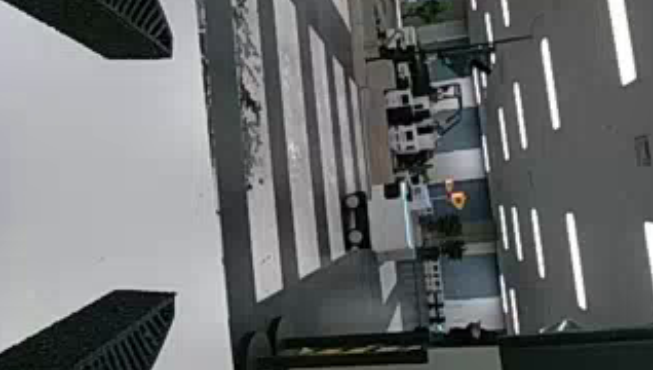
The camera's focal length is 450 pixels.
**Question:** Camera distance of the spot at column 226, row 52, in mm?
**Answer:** Depth: 2452 mm.

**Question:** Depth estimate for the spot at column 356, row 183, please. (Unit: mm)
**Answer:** Around 5607 mm.

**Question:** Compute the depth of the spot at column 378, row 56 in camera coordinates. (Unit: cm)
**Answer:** The camera is 696.5 cm from the spot at column 378, row 56.

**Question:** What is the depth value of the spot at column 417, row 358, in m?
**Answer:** Looks like 2.091 m.

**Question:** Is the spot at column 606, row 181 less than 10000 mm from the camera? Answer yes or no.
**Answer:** yes

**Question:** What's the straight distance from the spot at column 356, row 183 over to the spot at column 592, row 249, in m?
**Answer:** 2.914 m or so.

